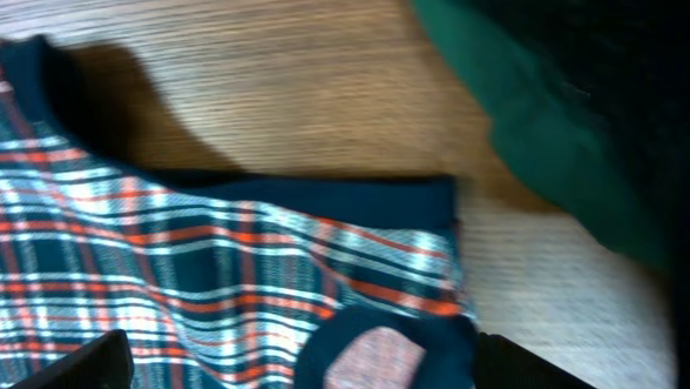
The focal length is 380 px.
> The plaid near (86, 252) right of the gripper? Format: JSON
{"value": false}
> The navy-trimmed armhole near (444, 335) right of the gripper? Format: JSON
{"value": true}
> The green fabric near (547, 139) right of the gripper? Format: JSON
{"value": true}
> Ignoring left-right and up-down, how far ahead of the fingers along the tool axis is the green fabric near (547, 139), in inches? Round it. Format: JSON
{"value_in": 3}
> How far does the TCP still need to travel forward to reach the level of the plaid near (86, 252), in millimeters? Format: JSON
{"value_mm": 90}
